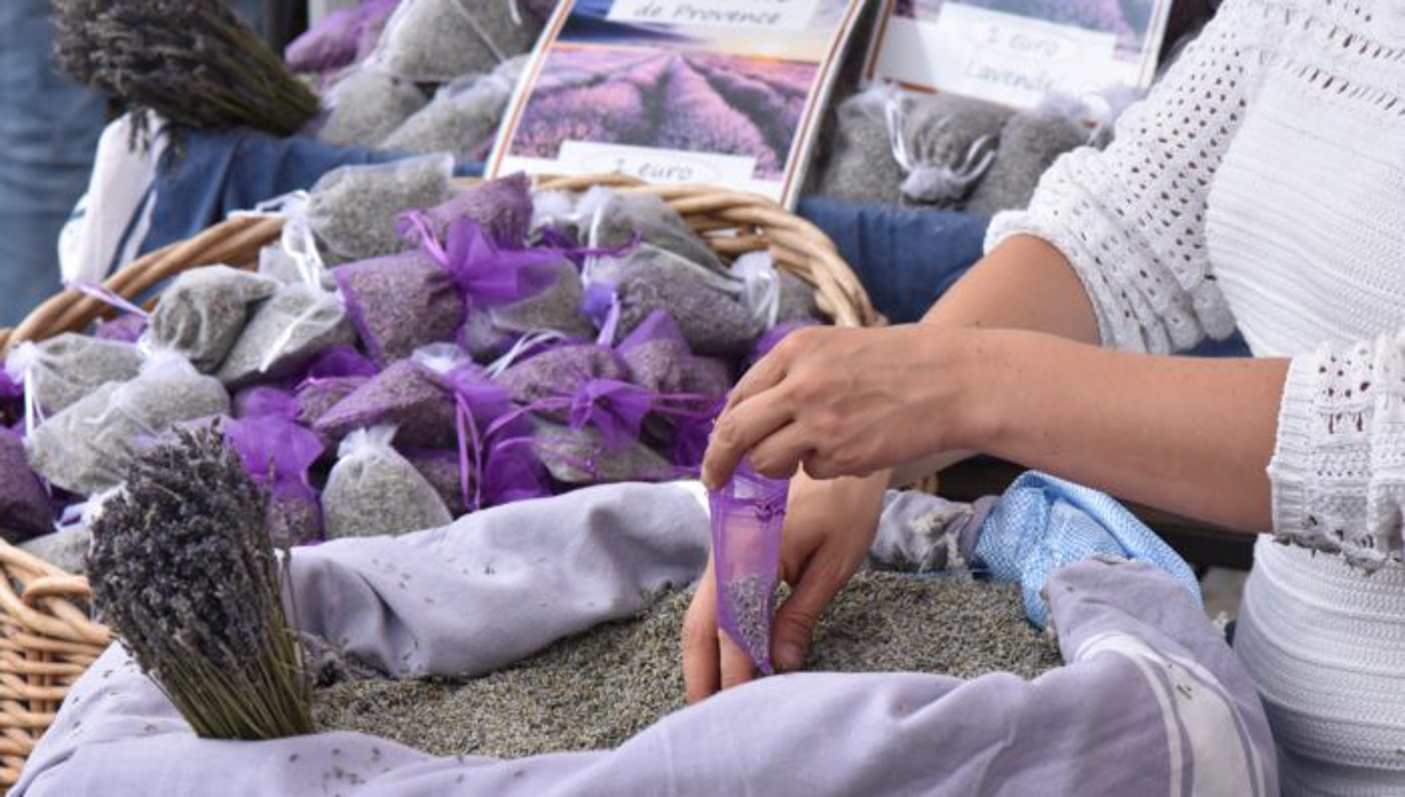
Prompt: Tell me whether the purple organza sachet bag near x=747, y=559 is closer to the camera than the spot at x=275, y=462.
A: Yes
B: No
Response: A

Prompt: what is distance of the light blue cloth near x=1064, y=537 to the camera
A: 1058 cm
B: 290 cm
C: 152 cm
D: 553 cm
Response: C

Prompt: How far does the lavender bouquet near x=201, y=593 lie from the point of view of this shot?
A: 129 cm
B: 64 cm
Response: A

Prompt: What is the true 3D distance from the lavender bouquet near x=201, y=593 to the light blue cloth near x=1064, y=537?
A: 28 cm
B: 16 cm
C: 9 cm
D: 49 cm
Response: D

